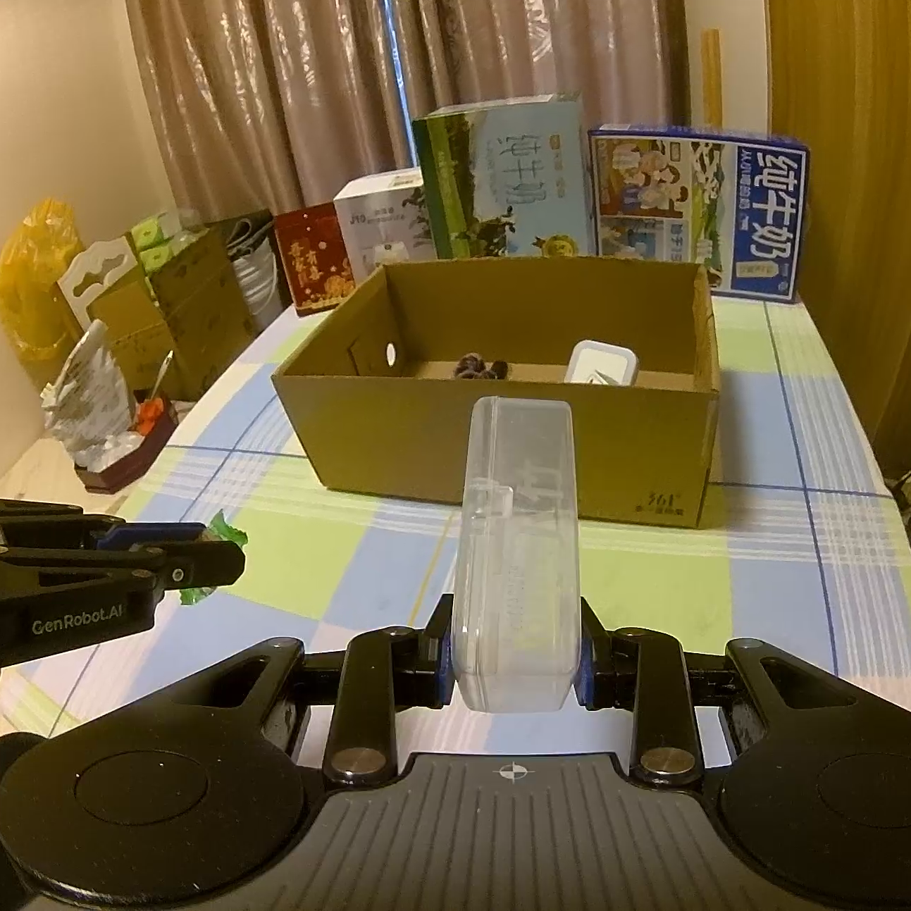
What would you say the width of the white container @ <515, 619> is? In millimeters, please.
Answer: 26 mm wide.
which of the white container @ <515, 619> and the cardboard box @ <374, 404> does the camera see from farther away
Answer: The cardboard box, by depth.
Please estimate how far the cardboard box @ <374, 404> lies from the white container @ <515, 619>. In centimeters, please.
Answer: They're about 30.6 cm apart.
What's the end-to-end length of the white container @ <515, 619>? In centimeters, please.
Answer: Around 7.9 cm long.
